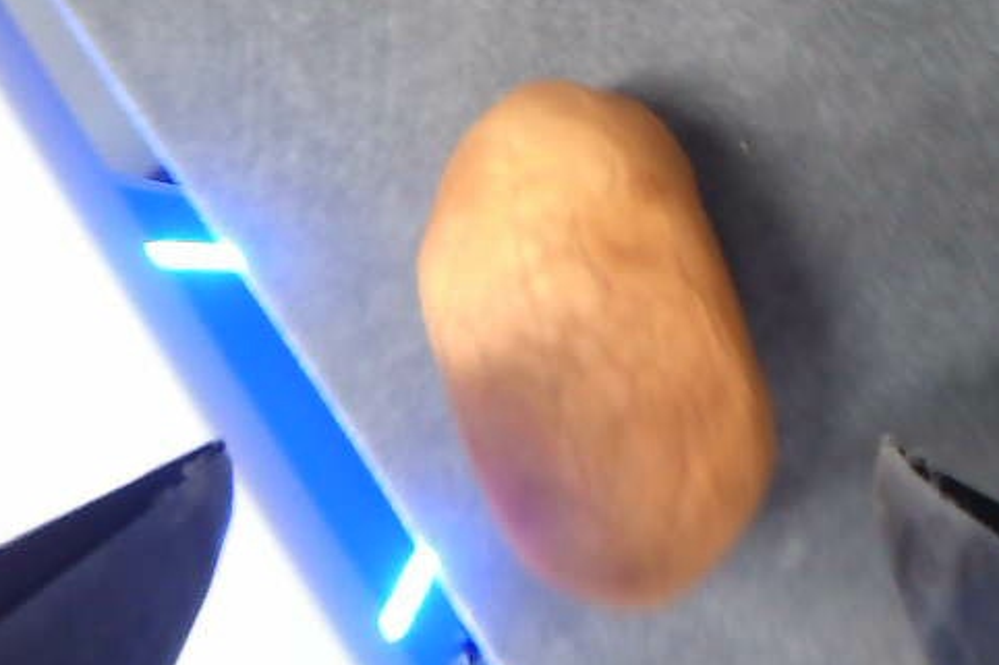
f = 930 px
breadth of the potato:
5cm.
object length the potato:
9cm.
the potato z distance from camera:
15cm.
